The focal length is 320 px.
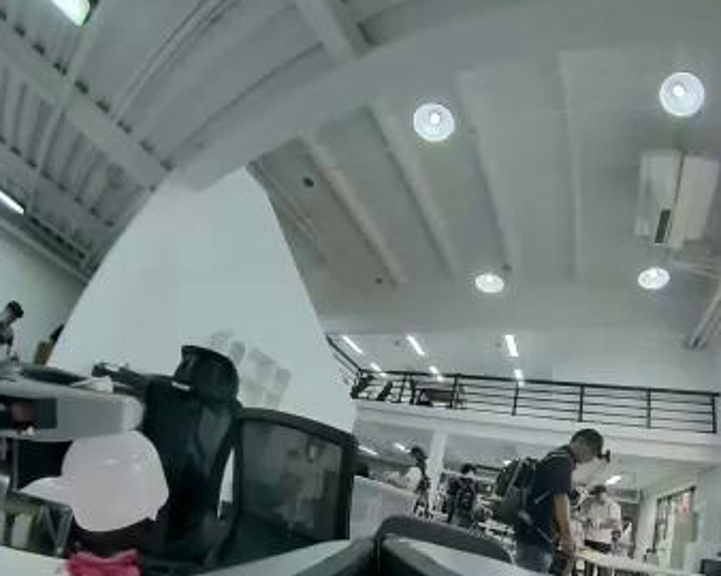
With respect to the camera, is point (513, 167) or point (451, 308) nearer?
point (513, 167)

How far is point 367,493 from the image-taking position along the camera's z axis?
3.929 ft

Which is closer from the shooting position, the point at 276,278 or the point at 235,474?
the point at 235,474

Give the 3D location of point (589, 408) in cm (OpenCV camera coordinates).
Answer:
(411.6, 194.8, 466.8)

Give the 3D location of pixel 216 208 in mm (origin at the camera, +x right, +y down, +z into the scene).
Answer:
(-1238, -729, 2780)

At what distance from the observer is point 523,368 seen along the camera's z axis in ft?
19.303

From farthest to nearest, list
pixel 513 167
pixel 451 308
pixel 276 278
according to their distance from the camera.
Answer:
pixel 451 308, pixel 513 167, pixel 276 278

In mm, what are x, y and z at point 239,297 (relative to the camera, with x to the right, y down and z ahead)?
(-1152, 62, 3054)

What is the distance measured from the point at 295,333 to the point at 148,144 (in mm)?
2445

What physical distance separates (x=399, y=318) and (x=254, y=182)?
14.980 ft

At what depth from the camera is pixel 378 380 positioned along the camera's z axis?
7155 millimetres

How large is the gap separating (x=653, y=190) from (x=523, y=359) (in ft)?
12.648

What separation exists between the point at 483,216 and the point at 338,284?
12.301 ft

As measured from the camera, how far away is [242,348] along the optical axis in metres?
3.063

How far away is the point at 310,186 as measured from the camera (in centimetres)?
598.7

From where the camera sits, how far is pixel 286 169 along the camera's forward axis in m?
5.766

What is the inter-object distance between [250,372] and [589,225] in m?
5.681

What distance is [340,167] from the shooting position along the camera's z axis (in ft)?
19.079

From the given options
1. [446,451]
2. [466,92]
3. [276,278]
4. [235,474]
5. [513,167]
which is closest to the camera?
[235,474]

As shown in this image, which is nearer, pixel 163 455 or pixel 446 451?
pixel 163 455

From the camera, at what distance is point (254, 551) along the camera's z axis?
76.1cm

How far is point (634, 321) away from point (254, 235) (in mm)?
6470

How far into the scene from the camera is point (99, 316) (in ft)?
5.529
